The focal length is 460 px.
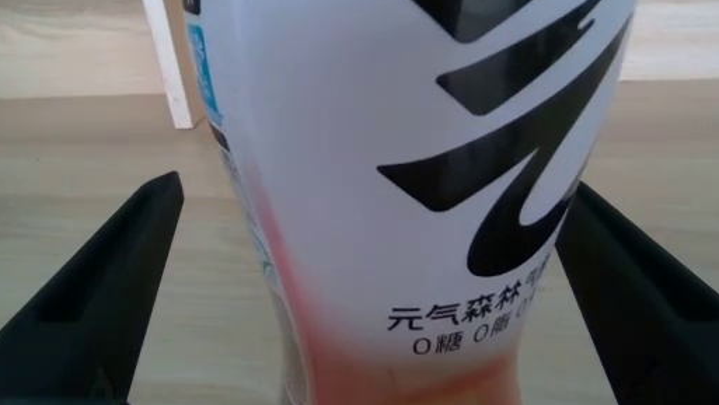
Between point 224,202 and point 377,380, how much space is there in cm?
24.8

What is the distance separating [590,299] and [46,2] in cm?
57.8

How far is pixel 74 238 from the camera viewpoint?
11.03 inches

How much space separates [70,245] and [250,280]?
12.7cm

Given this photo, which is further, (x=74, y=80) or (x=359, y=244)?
(x=74, y=80)

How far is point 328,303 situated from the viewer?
0.07 m

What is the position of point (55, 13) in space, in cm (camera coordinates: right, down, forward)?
(-32.8, -20.5, 46.9)

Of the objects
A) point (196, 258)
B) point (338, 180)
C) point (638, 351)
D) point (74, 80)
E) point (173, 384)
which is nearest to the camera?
point (338, 180)

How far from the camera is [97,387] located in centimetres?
7.1

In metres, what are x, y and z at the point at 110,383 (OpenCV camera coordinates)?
(-0.043, 0.031, 0.076)

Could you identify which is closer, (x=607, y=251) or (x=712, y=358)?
(x=712, y=358)

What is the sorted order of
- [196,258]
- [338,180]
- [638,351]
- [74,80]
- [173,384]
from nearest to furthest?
[338,180] < [638,351] < [173,384] < [196,258] < [74,80]

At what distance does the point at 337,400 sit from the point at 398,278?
0.03 meters

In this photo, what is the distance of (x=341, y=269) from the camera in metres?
0.07

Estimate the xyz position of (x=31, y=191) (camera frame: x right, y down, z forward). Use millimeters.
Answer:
(-252, -9, 333)

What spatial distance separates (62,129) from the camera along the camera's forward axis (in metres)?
0.43

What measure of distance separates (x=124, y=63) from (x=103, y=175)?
0.21 m

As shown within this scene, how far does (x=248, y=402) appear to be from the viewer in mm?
186

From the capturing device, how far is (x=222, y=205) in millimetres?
305

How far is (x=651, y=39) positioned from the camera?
0.44 meters

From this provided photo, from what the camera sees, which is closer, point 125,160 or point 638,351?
point 638,351

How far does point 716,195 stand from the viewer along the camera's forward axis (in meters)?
0.29

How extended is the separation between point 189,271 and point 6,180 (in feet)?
0.72
